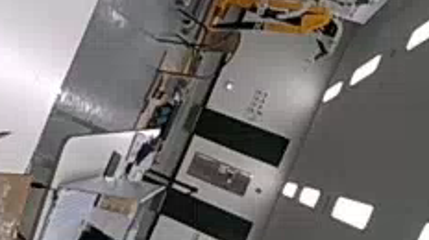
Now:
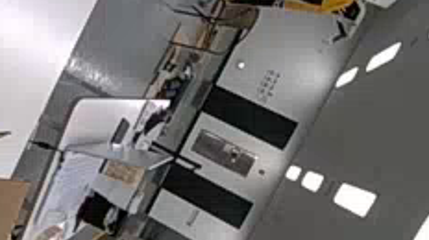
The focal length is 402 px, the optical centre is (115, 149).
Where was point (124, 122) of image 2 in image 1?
[116, 155]
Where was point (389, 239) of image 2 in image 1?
out of view
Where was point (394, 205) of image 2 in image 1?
[392, 216]
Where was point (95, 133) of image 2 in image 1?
[87, 169]
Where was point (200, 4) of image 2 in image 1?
[183, 32]
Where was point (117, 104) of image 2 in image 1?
[107, 138]
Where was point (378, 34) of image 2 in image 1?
[357, 49]
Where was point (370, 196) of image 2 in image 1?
[368, 208]
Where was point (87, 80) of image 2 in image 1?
[78, 114]
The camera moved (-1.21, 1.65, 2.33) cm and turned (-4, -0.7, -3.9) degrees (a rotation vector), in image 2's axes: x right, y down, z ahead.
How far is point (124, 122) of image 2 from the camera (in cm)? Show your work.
Match in image 1: (116, 155)
Lens distortion: small
Corrected for the turn = (116, 155) rotated by (4, 0.7, 3.9) degrees = (121, 127)
Parallax in y = 127 − 122 = 5 px, too small to triangulate
Depth by eye ≈ 149.7 cm
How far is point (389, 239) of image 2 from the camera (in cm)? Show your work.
Match in image 1: out of view, so can't triangulate
Depth by eye ≈ 358.9 cm
